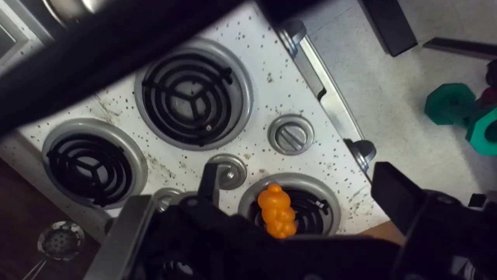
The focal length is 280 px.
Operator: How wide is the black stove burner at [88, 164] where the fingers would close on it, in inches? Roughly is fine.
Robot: Around 4 inches across.
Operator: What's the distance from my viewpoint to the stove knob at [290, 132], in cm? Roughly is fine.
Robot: Roughly 33 centimeters from the viewpoint.
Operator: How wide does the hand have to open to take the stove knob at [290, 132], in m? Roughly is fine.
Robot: Looks like 0.05 meters.
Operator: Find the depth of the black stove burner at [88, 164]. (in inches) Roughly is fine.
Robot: The depth is 14 inches.
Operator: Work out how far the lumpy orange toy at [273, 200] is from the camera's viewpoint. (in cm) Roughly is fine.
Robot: Estimated at 33 centimeters.
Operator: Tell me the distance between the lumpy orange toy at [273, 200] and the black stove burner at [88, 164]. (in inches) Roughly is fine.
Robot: Best guess: 9 inches.
